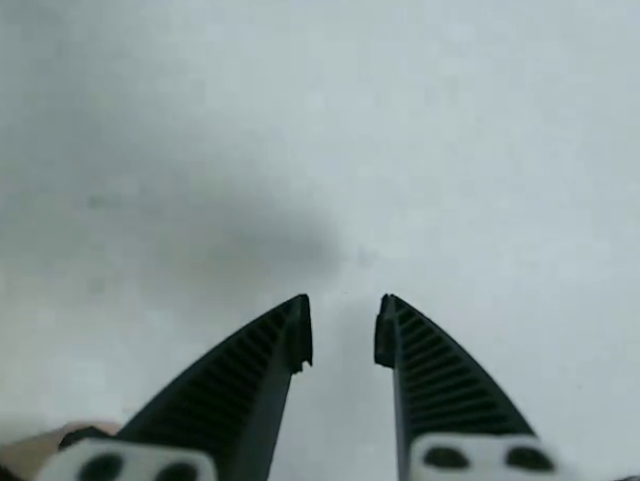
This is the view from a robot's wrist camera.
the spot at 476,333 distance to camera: 7.2 inches
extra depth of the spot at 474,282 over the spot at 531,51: 1.3 inches
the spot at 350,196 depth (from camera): 6.4 inches
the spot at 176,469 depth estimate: 2.9 inches
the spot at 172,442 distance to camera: 3.2 inches
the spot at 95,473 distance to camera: 2.9 inches
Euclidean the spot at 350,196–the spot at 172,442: 4.0 inches
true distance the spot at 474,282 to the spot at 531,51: 3.1 inches
